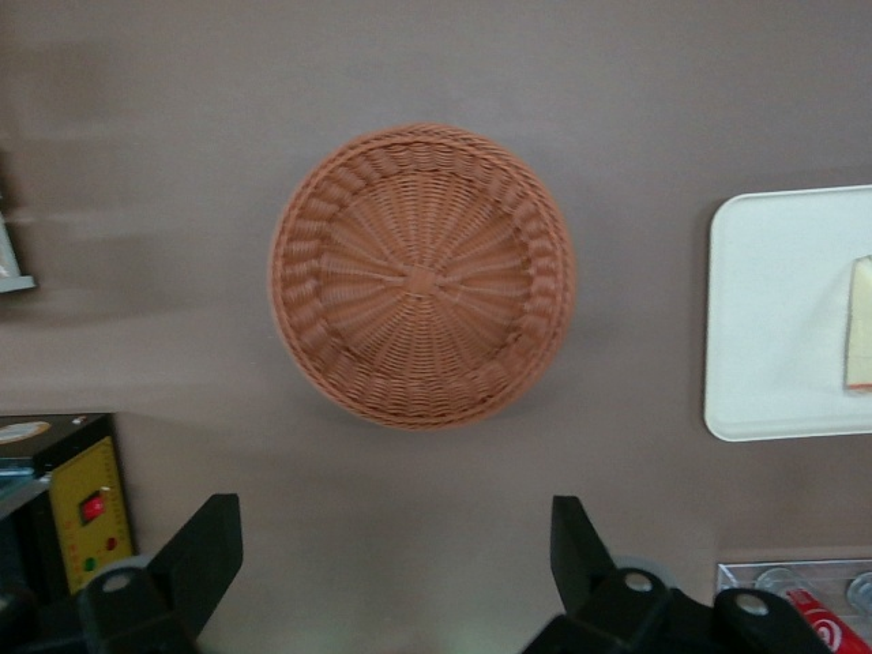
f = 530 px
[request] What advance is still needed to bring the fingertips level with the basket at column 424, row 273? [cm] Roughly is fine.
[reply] 40 cm.
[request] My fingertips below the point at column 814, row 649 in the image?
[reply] No.
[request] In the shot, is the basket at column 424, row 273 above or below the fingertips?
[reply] Above.
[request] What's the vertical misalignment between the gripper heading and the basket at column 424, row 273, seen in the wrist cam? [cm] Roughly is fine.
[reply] 5 cm up.
